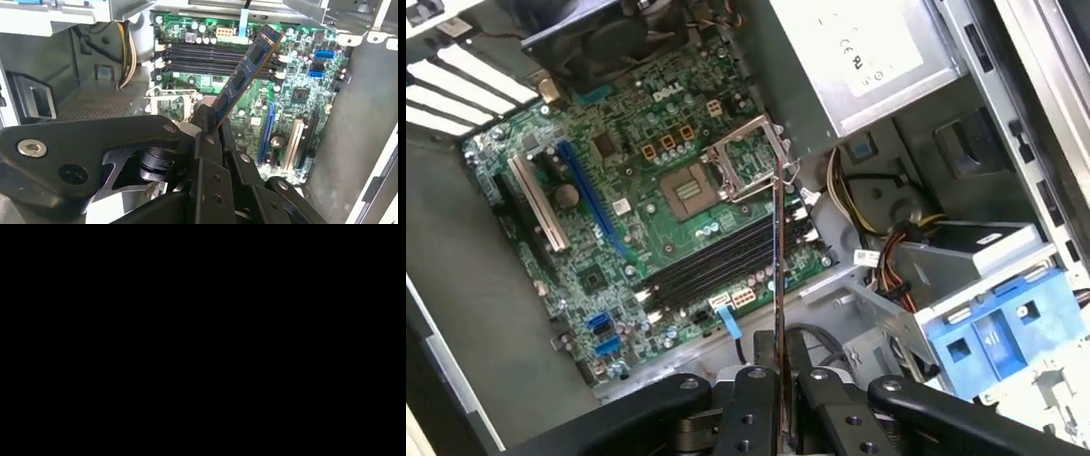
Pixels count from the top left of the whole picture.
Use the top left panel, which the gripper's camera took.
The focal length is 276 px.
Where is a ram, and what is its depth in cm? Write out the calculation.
Location: (247, 69)
Edges: (214, 122), (275, 29)
Apparent span = √((275 - 214)² + (122 - 29)²) = 111 px
Real span ≈ 5.5 cm
Depth = focal length × real span / apparent span = 276 × 5.5 / 111 = 13.7 cm
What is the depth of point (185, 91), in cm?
36.8
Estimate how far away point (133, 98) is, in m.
0.333
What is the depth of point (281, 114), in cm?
38.4
